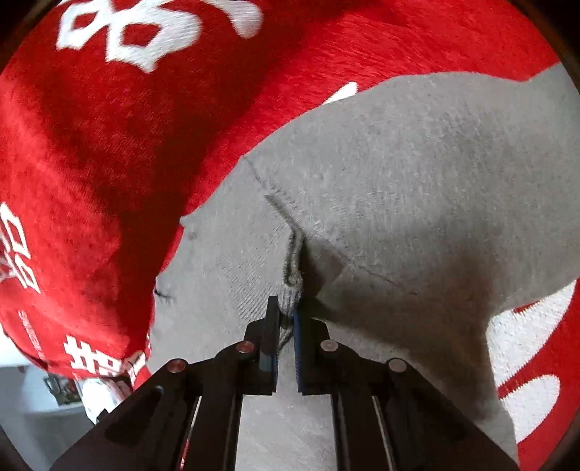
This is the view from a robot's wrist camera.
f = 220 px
From where this photo was taken, how far away is the spot at (413,156)?
A) 9 centimetres
B) 4 centimetres
C) 14 centimetres
D) 6 centimetres
A
The grey garment @ (417,174): more than 4 centimetres from the lens or not?
A) No
B) Yes
B
I want the one farther from the camera, the spot at (411,120) or the spot at (233,378).
A) the spot at (233,378)
B) the spot at (411,120)
B
How much distance separates the camera from the spot at (107,200)?
A) 18 centimetres
B) 36 centimetres
A
Length of the straight line joining the grey garment @ (417,174) and the spot at (411,120)?
A) 2 centimetres
B) 3 centimetres
B
Please determine how far apart the spot at (402,333) and the spot at (249,247) are.
A) 44 centimetres
B) 23 centimetres
C) 6 centimetres
D) 12 centimetres
D
Estimate how far from the lens the spot at (393,391) is.
A) 5 centimetres
B) 8 centimetres
A
How much distance separates the camera from the spot at (402,333)?
A) 1 centimetre
B) 2 centimetres
C) 9 centimetres
D) 4 centimetres
C
